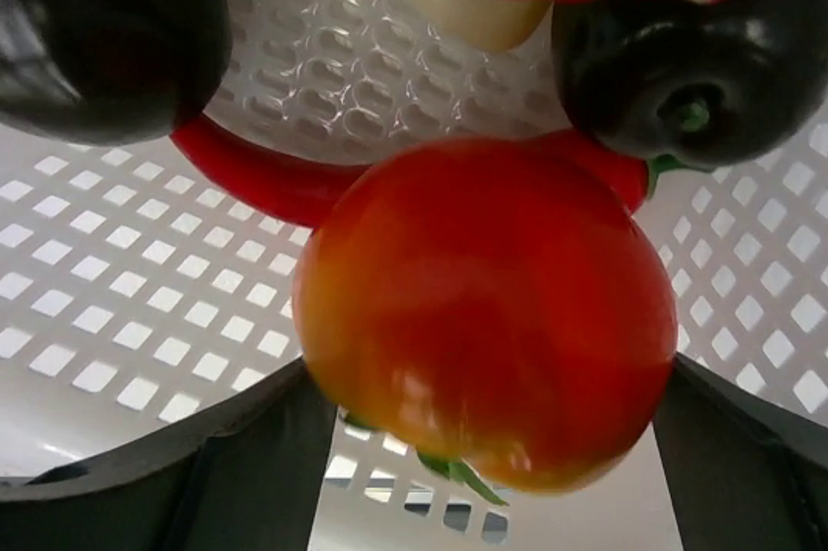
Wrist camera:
The left-right offset of the white perforated tray at (827, 261) with respect to the end effector is 3 inches right.
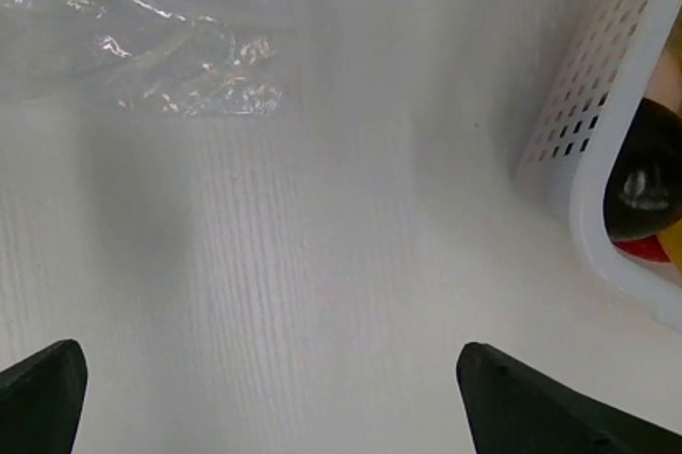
The left-right offset of the food at (656, 175) with respect to the end effector is 6 inches right.
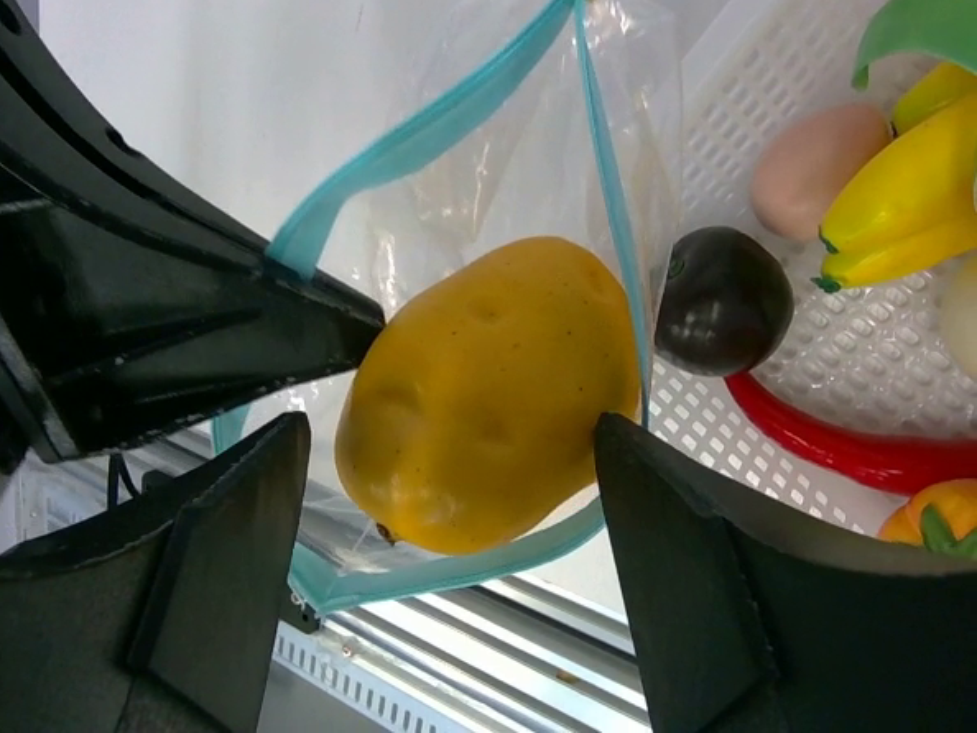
The left-right offset of the red chili at (890, 462) with respect to the end effector is 7 inches right.
